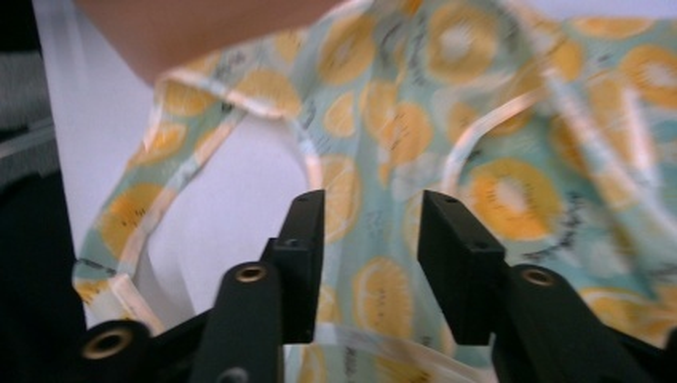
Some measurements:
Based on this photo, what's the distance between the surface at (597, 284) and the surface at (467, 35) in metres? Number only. 0.154
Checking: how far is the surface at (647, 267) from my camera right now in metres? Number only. 0.155
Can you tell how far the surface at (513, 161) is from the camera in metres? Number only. 0.189
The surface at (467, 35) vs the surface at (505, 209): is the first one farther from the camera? yep
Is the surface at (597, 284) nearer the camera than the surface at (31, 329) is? yep
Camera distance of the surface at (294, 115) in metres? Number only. 0.215
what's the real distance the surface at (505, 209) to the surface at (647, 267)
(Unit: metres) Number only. 0.063
